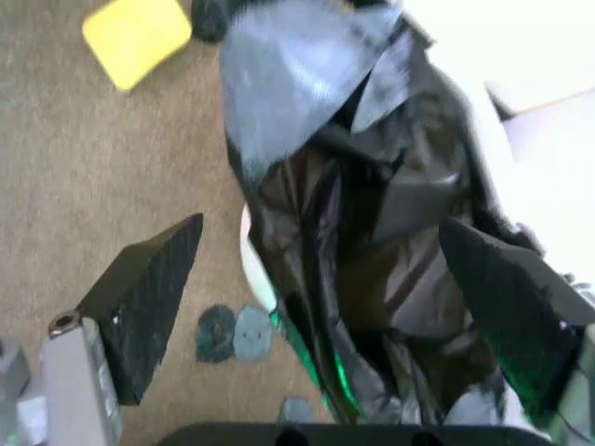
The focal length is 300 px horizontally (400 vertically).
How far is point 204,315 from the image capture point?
1.360 feet

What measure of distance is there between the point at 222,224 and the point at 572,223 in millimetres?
666

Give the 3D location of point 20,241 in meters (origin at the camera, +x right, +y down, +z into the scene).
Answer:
(-0.300, 0.014, 0.322)

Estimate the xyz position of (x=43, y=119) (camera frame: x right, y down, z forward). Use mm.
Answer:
(-286, -89, 334)

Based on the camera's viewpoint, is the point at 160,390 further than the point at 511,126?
No

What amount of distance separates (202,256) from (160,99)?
166 millimetres

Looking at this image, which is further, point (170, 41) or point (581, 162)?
point (581, 162)

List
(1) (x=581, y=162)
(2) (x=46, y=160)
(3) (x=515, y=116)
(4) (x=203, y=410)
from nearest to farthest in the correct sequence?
(2) (x=46, y=160)
(4) (x=203, y=410)
(1) (x=581, y=162)
(3) (x=515, y=116)

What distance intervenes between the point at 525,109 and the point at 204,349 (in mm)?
795

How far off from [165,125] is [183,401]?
0.910 ft

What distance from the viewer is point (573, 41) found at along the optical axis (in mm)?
514

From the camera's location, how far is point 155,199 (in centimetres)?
38.7

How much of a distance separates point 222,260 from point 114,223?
0.139 meters

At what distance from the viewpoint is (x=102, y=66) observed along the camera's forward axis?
14.24 inches

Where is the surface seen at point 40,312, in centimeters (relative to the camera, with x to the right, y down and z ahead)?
(-28.4, 7.4, 32.8)

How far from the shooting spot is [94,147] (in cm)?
35.6

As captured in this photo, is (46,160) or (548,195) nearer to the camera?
(46,160)

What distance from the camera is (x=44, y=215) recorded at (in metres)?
0.332

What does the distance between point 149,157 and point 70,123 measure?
8.7 centimetres

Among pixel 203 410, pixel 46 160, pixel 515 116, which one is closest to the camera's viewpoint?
pixel 46 160

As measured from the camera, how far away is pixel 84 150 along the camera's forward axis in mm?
351

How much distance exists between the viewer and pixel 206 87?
0.421 meters

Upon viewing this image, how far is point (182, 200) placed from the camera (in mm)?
403
